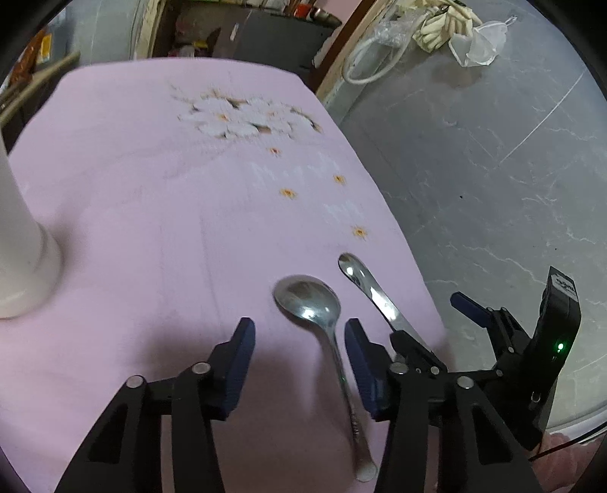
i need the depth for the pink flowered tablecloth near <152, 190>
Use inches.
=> Roughly 5.6 inches.
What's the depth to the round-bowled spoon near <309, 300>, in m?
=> Depth: 0.149 meters.
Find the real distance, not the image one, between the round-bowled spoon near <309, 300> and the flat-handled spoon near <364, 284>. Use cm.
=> About 5.8 centimeters, straight-line.
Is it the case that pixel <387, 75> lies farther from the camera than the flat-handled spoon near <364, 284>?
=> yep
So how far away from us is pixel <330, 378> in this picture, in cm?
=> Depth: 13.4 centimeters.
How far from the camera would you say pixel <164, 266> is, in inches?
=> Roughly 4.9 inches from the viewpoint.
